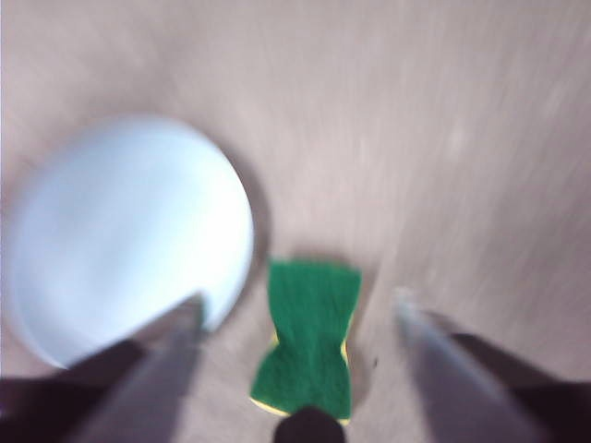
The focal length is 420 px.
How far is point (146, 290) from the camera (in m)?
0.329
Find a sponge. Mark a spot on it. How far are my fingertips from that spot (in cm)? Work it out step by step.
Where the fingertips would meet: pixel (302, 300), depth ≈ 13.4 cm
Sponge: pixel (312, 294), depth ≈ 28.1 cm
Ahead = object depth - fingertip depth = 28.1 - 13.4 = 14.7 cm
Right of the fingertips ≈ 0.7 cm
Down from the fingertips ≈ 2.5 cm
Straight-line distance = √(ahead² + right² + down²) = √(14.7² + 0.7² + 2.5²) = 14.9 cm
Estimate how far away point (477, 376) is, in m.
0.084
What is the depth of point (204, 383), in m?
0.308
